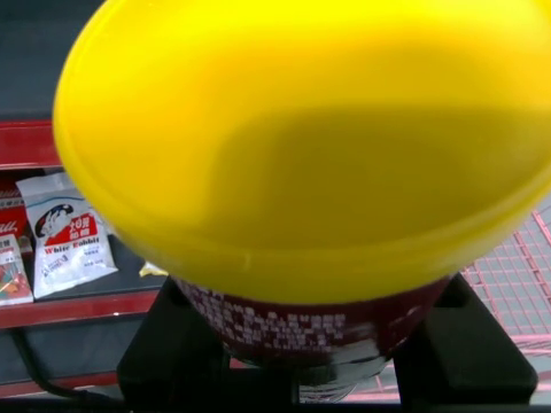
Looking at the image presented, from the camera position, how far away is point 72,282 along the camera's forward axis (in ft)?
2.091

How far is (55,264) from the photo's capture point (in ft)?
2.092

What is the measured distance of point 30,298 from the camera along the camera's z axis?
62.8 centimetres

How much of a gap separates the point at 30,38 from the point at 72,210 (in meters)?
0.370

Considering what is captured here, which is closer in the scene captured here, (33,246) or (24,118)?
(24,118)

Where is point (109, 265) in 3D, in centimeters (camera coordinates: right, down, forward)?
(-28.3, 10.1, 65.4)

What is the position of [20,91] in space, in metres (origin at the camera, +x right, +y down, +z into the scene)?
(-0.210, -0.095, 0.315)

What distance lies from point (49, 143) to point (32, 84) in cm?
5.7

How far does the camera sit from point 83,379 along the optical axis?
37.00 inches

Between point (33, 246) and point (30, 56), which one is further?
point (33, 246)

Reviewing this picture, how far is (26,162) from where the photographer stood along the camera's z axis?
31.5 centimetres

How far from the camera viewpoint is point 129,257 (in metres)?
0.671

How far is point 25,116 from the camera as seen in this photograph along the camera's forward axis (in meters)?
0.302

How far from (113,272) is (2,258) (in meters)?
0.175

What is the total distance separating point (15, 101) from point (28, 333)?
2.855 ft

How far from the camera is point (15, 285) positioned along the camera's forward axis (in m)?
0.627

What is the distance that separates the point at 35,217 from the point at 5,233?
50mm

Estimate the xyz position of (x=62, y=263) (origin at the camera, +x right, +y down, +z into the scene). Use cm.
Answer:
(-35.6, 9.5, 63.9)

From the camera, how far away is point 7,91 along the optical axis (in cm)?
31.5

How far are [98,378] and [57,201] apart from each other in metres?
0.514
